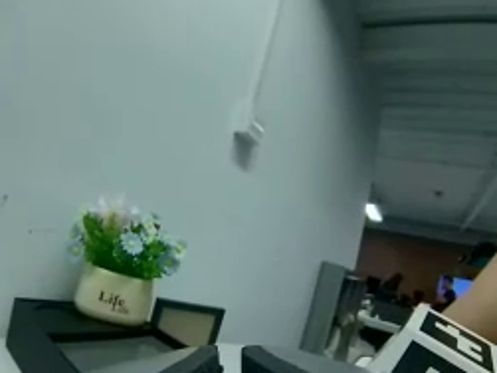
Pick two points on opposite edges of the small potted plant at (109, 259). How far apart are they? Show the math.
True size ≈ 14.3 cm
Edges: (71, 244), (157, 279)
Apparent size = √((157 − 71)² + (279 − 244)²) = 93 px
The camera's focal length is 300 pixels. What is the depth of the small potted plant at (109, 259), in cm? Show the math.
Distance from the camera = focal length × true size ÷ apparent size = 300 × 14.3 ÷ 93 = 46.1 cm
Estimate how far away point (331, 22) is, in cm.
127.8
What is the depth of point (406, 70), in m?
1.984
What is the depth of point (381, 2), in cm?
148.1
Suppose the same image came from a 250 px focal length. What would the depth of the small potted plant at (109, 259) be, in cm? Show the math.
Distance from the camera = focal length × true size ÷ apparent size = 250 × 14.3 ÷ 93 = 38.4 cm
